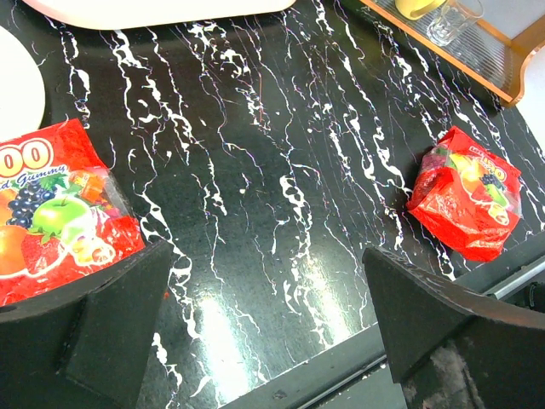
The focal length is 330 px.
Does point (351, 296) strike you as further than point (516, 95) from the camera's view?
No

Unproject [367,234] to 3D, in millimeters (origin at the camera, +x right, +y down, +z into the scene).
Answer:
(120, 35, 426)

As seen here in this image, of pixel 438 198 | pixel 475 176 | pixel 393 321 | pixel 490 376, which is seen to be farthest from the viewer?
pixel 475 176

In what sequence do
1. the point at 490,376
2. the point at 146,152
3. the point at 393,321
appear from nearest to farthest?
1. the point at 490,376
2. the point at 393,321
3. the point at 146,152

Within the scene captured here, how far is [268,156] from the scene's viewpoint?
1.345ft

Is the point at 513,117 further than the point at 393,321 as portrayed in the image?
Yes

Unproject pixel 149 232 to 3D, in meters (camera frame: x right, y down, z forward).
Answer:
(-0.124, 0.025, 0.331)

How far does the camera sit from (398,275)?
11.9 cm

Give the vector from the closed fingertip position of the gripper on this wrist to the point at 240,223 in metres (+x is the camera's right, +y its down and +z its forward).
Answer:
(-0.035, -0.002, 0.219)

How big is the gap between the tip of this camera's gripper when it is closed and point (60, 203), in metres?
0.185

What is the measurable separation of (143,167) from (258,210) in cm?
13.2

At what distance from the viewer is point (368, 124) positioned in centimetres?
49.1

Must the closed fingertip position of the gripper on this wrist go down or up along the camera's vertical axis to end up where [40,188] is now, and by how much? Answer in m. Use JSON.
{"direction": "up", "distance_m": 0.033}

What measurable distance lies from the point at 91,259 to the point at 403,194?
39.6 centimetres

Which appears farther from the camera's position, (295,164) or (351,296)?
(295,164)

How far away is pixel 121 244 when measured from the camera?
0.847ft

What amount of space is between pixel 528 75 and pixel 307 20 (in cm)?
49.0

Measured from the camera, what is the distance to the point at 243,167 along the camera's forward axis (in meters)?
0.393

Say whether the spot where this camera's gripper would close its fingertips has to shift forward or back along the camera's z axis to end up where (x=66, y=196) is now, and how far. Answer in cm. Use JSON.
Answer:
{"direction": "forward", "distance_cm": 9.9}

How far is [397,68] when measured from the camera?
56.2 centimetres

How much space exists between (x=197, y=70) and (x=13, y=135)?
0.689 feet

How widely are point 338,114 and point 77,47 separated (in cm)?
33.4

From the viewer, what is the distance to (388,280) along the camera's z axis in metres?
0.128

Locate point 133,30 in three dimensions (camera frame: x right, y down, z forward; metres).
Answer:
(-0.171, -0.215, 0.399)

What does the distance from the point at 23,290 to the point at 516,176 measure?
0.613m

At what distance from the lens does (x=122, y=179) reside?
338 mm

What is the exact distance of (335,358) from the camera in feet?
1.190
